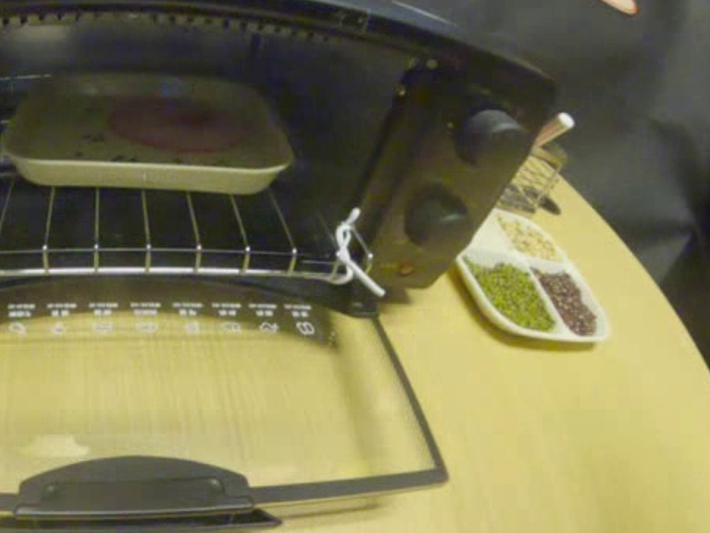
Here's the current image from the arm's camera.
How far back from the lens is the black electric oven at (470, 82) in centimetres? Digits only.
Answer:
22.4
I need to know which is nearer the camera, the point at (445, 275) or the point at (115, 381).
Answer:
point at (115, 381)
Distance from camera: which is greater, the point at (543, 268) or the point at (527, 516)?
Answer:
point at (543, 268)
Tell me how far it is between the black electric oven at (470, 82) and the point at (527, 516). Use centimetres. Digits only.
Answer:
25.5
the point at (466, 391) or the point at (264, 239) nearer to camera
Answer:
point at (264, 239)
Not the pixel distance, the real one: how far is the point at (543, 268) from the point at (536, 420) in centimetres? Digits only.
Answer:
17.8
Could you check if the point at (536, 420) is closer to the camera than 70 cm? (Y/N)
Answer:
Y
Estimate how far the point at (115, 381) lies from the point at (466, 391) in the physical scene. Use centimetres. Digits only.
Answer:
20.8
